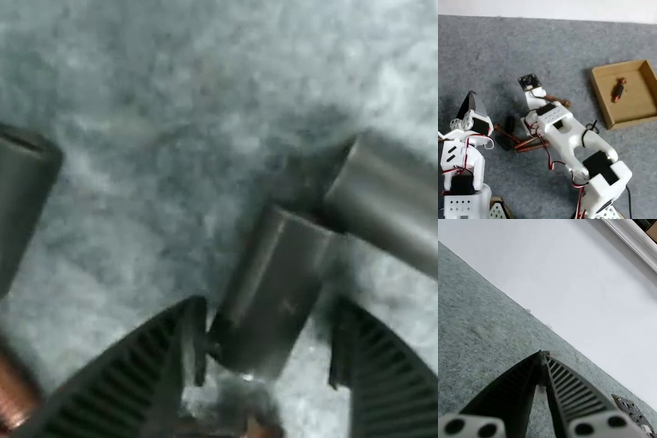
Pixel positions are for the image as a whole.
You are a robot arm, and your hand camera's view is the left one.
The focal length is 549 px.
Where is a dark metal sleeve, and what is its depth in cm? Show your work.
Pixel: (273, 277)
Opposite edges: (234, 371), (308, 219)
Size in the image = √((308 − 234)² + (371 − 219)²) = 169 px
Physical size ≈ 3.4 cm
Distance from the camera = focal length × physical size ÷ size in the image = 549 × 3.4 ÷ 169 = 11.0 cm
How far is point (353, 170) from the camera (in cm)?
10.1
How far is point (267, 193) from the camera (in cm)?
11.5
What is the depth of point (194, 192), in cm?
11.6
